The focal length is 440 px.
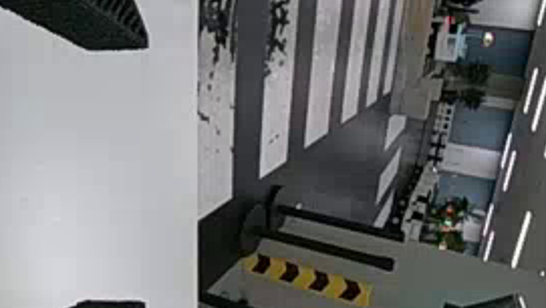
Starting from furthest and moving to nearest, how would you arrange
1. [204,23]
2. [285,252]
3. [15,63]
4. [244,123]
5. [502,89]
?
[502,89] → [285,252] → [244,123] → [204,23] → [15,63]

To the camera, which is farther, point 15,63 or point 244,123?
point 244,123

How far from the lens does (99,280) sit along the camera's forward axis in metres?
0.498

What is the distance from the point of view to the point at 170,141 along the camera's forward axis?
0.570 metres

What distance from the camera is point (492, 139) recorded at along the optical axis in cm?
1405.6

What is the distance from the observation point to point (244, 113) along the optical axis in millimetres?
2366

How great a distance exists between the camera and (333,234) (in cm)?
319.0

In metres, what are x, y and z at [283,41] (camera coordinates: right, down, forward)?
(0.067, -0.667, 2.627)

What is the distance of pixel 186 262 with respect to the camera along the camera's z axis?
2.154 ft

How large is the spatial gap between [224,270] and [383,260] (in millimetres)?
905

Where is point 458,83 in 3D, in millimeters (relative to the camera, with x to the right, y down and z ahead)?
(6168, -2347, 14138)

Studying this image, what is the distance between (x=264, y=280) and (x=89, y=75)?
248.7cm

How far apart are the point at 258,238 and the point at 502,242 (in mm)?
8912

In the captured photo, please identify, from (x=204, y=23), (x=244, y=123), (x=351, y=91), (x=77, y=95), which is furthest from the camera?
(x=351, y=91)

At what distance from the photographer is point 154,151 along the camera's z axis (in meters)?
0.543

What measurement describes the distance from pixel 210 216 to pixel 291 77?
1.098 meters

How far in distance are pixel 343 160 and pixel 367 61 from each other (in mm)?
1088

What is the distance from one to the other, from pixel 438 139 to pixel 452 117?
883 millimetres

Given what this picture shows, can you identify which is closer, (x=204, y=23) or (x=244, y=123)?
(x=204, y=23)

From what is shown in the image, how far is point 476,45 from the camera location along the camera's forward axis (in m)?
13.844

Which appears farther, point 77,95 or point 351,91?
point 351,91

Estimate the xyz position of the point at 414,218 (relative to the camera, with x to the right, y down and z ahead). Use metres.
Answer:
(3.241, 1.480, 9.722)

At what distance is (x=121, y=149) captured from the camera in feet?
1.624
